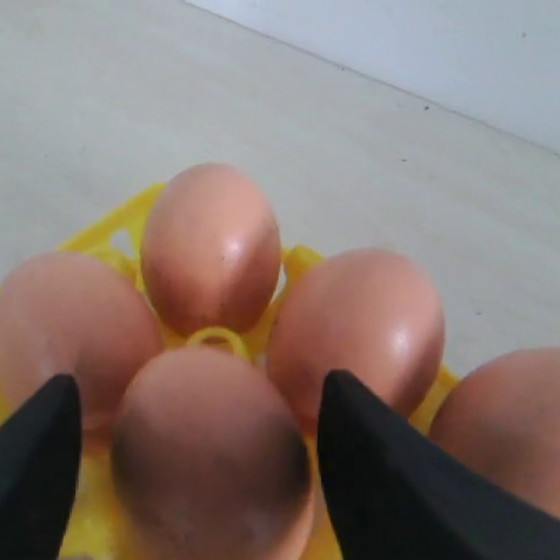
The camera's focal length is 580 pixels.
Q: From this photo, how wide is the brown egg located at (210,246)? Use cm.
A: 4.0 centimetres
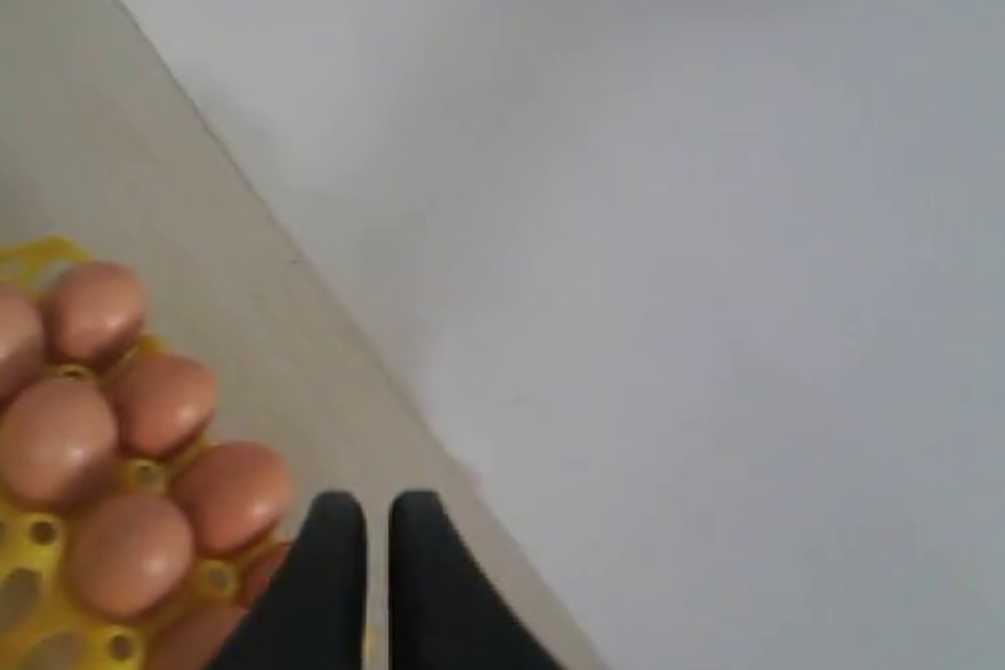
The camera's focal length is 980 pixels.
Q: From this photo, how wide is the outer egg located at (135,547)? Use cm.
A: 4.0 centimetres
